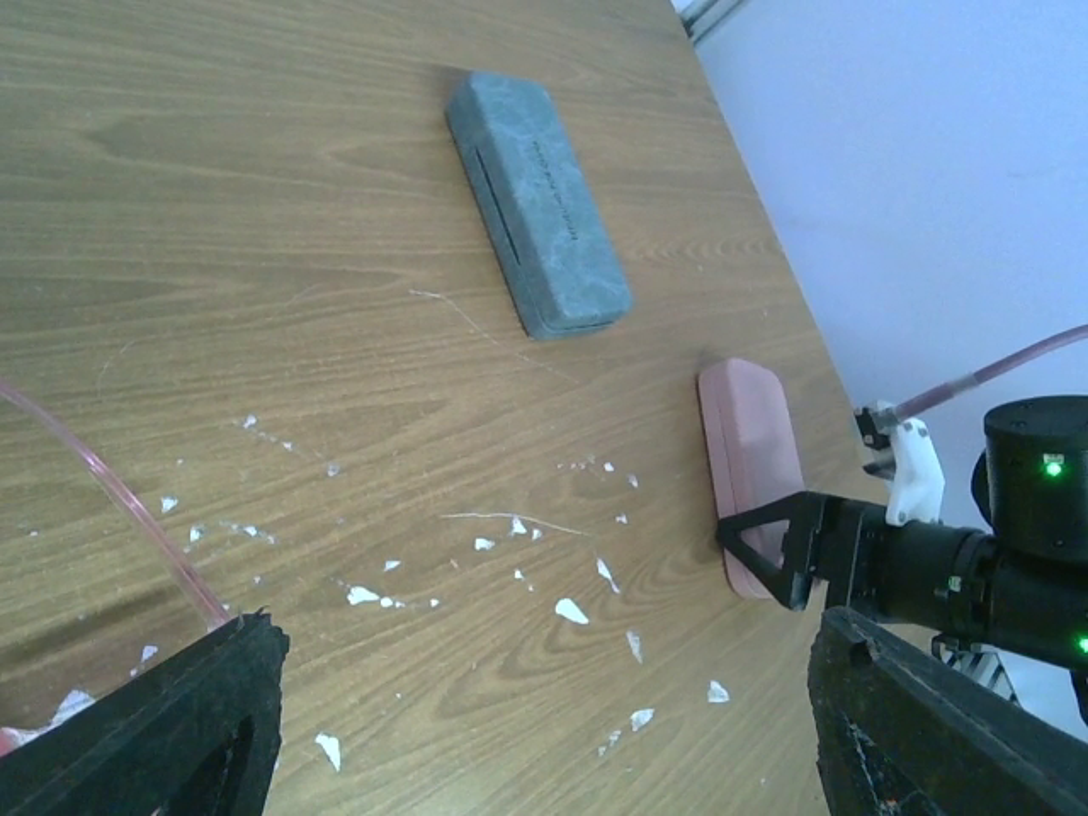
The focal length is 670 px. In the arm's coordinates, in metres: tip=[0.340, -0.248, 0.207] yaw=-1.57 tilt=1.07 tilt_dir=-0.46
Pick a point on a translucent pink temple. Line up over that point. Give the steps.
Translucent pink temple: at (131, 507)
Going straight down, the gripper lands at: (203, 707)
Gap right in the image ≈ -0.038 m
Gap up in the image ≈ 0.065 m
Image right, in the arm's axes = (cos(yaw), sin(yaw)) = (cos(-1.57), sin(-1.57)) = (0.001, -1.000)
Image up, in the arm's axes = (-sin(yaw), cos(yaw)) = (1.000, 0.001)
Move = gap right * image right + gap up * image up = -0.038 * (0.001, -1.000) + 0.065 * (1.000, 0.001) = (0.065, 0.038) m
Target = tip + move = (0.340, -0.248) + (0.065, 0.038) = (0.405, -0.210) m
Distance to move = sqrt(0.065^2 + 0.038^2) = 0.075 m
Lined up before moving (within 0.02 m)? 0.075 >= 0.02, so no
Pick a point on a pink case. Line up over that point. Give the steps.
Pink case: at (745, 451)
Going straight down, the gripper lands at: (203, 707)
Gap right in the image ≈ 0.296 m
Gap up in the image ≈ 0.162 m
Image right, in the arm's axes = (cos(yaw), sin(yaw)) = (cos(-1.57), sin(-1.57)) = (0.001, -1.000)
Image up, in the arm's axes = (-sin(yaw), cos(yaw)) = (1.000, 0.001)
Move = gap right * image right + gap up * image up = 0.296 * (0.001, -1.000) + 0.162 * (1.000, 0.001) = (0.162, -0.296) m
Target = tip + move = (0.340, -0.248) + (0.162, -0.296) = (0.502, -0.544) m
Distance to move = sqrt(0.162^2 + (-0.296)^2) = 0.337 m
Lined up before moving (within 0.02 m)? 0.337 >= 0.02, so no
